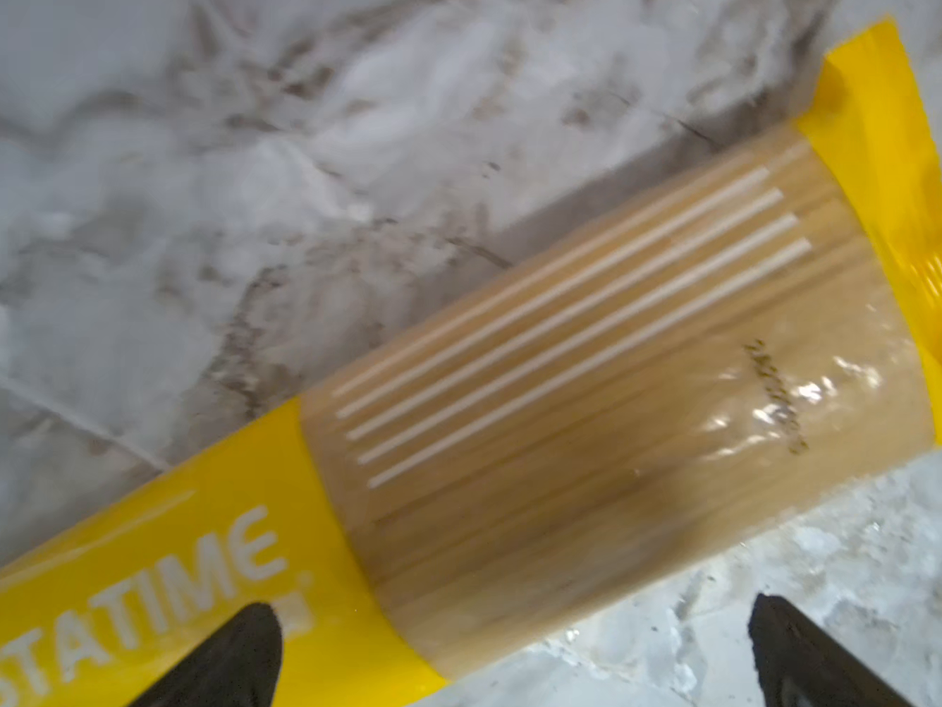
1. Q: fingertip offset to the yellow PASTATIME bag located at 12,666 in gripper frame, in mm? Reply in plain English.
The three-part move needed to put the fingertips on the yellow PASTATIME bag located at 12,666 is 133 mm to the left, 35 mm down and 18 mm forward.
